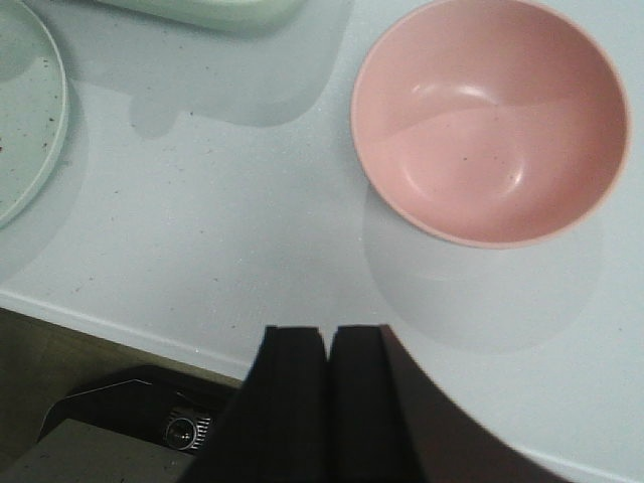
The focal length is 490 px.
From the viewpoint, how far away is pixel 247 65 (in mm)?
319

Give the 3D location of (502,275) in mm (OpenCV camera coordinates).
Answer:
(104, 26, 282)

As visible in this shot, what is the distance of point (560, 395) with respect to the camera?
26.6 centimetres

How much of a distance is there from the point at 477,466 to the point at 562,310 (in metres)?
0.239

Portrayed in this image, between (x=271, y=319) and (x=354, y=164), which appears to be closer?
(x=271, y=319)

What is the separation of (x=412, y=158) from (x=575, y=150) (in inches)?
3.32

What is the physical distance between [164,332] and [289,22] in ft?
0.687

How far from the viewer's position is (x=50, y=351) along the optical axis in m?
1.059

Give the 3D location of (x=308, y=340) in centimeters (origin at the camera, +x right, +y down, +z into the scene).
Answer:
(-0.2, 2.4, 10.6)

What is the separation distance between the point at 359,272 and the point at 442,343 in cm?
6.0

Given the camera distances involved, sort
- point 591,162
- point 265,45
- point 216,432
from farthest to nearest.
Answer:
point 265,45 > point 591,162 > point 216,432

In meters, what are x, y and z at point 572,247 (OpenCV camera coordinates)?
(0.144, 0.010, 0.284)

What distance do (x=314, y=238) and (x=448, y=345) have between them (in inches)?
3.77

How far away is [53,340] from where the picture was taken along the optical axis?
1.064 metres

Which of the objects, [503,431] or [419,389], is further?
[503,431]

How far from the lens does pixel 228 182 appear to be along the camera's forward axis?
302 millimetres

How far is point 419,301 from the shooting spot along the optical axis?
11.04 inches

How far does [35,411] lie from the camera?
103.1 cm

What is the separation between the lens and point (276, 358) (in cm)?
9.9

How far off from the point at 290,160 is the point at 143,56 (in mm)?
120

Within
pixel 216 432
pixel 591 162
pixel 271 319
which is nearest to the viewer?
pixel 216 432

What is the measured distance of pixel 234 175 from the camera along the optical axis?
30.2cm

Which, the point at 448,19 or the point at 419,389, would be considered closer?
the point at 419,389
